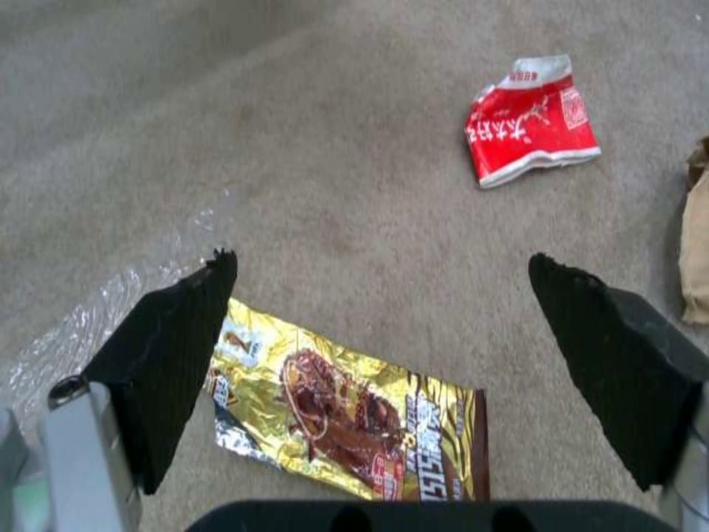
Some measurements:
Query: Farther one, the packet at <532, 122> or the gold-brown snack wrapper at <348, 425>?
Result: The packet
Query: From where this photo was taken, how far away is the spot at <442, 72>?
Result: Around 460mm
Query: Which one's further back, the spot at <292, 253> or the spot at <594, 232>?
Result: The spot at <594, 232>
